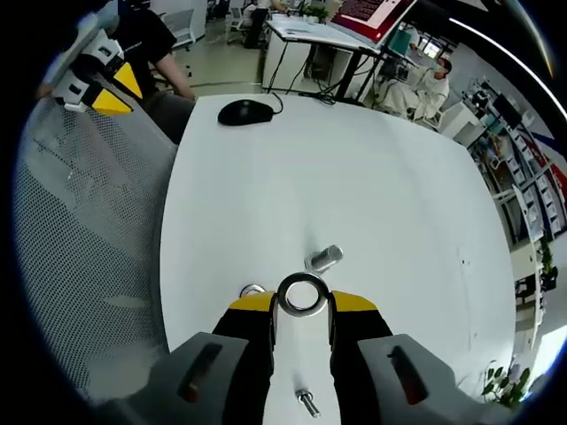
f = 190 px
Report the point-to-point distance between the surface at 404,222 and the silver washer at 301,293.
A) 47.8 cm
B) 23.1 cm
B
From the camera's point of view, which is nearer: the short threaded stud at 324,258 or the silver washer at 301,293?
A) the short threaded stud
B) the silver washer
A
50 cm — is the surface at 218,177 closer than that to the camera?
A) No
B) Yes
B
Calculate the distance from the short threaded stud at 324,258 to the black mouse at 244,111.
A) 49.5 cm
B) 30.9 cm
B
What's the camera's distance to the black mouse at 244,111?
A) 32.1 cm
B) 65.5 cm
C) 133.7 cm
D) 15.7 cm
A
Which is farther away in this picture, the surface at 333,251 or the white table at 354,176?
A) the surface at 333,251
B) the white table at 354,176
B
What's the distance to the surface at 404,222 from the camera position?
A) 20.2 cm
B) 73.8 cm
C) 31.1 cm
D) 47.9 cm
C
Out of the surface at 135,204 and the surface at 155,204, which is closer in?
A) the surface at 155,204
B) the surface at 135,204
B
